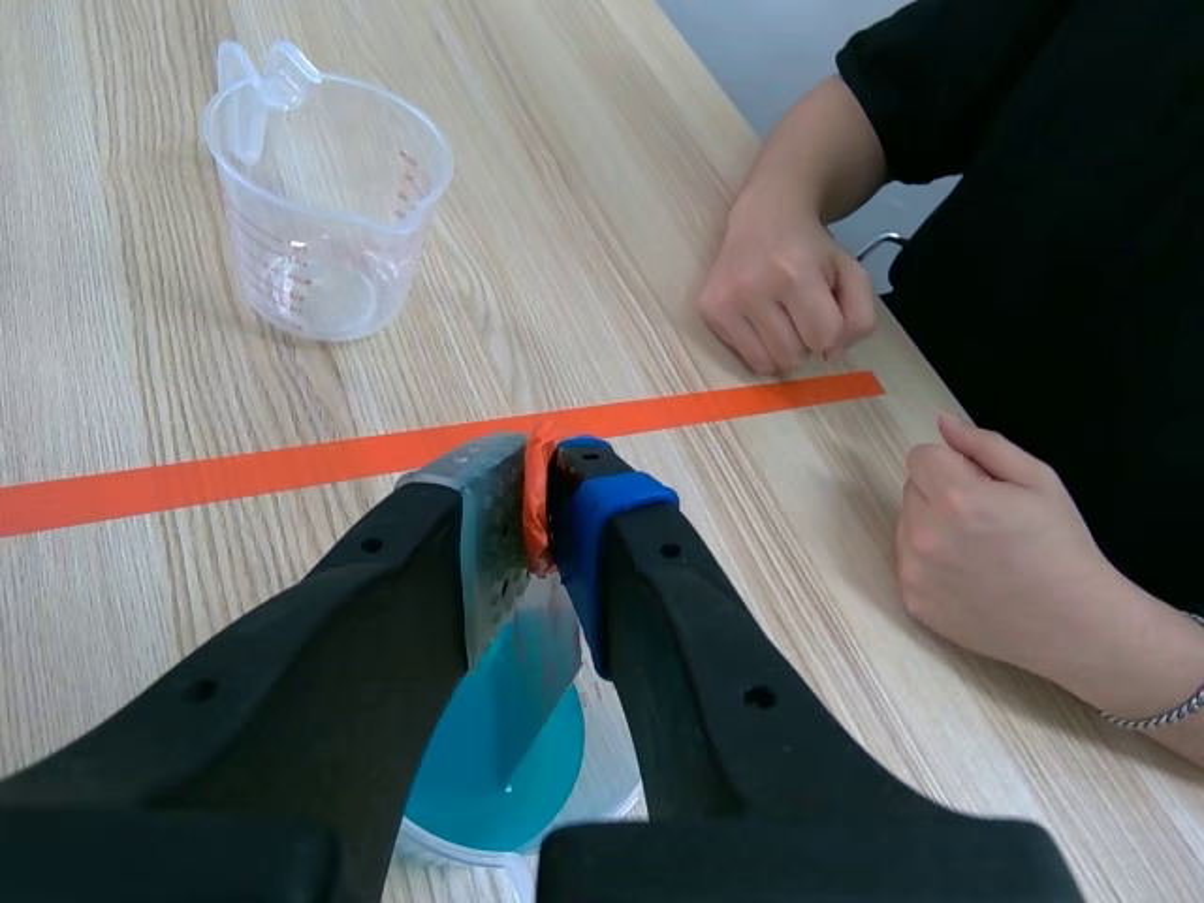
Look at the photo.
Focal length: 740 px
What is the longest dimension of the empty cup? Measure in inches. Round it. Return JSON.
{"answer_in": 4}

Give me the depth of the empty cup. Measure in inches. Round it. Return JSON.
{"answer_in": 14}

